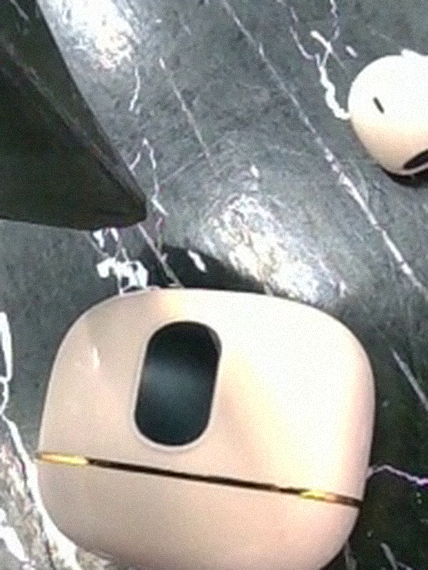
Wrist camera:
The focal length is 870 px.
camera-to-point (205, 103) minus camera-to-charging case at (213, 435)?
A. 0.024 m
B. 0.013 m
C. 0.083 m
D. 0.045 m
D
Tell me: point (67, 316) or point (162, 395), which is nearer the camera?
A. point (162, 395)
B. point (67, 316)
A
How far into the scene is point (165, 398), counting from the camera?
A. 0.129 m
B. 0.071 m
A
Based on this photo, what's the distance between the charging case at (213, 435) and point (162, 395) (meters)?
0.010 m
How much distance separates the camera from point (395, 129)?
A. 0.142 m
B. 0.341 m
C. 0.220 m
A
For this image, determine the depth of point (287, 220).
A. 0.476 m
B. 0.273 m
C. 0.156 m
C
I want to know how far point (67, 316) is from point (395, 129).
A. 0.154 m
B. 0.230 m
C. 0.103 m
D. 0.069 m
D
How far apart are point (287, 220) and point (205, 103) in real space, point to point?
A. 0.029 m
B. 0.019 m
A
